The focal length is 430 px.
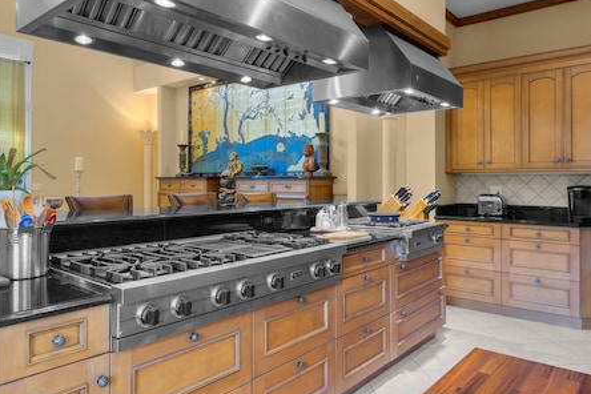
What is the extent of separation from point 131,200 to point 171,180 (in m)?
4.39

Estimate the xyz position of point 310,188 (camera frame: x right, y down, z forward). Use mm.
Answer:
(186, -110, 5282)

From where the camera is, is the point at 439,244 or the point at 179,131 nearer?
the point at 439,244

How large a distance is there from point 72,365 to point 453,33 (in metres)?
5.18

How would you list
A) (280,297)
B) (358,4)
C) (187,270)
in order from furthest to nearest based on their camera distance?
(358,4), (280,297), (187,270)

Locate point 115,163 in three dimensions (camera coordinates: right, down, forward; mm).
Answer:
(-3439, -654, 8241)

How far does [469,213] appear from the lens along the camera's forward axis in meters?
4.87

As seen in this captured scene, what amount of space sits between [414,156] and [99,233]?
3.43 m

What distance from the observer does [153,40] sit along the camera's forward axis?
1848 mm

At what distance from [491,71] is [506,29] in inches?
26.8

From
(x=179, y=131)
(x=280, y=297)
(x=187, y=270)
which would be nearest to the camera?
(x=187, y=270)

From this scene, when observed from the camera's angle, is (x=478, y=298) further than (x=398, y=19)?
Yes

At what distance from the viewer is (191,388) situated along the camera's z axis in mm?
1565

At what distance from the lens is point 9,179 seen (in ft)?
5.43

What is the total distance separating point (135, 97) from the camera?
8.52 m

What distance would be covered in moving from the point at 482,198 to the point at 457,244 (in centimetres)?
57

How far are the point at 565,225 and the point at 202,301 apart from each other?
11.4 ft

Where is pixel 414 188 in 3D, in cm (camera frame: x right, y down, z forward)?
(126, -10, 462)

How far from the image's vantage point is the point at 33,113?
699 cm

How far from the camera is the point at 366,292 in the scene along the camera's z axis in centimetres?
254

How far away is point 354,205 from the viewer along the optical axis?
3.68 m

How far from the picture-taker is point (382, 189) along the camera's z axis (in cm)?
499
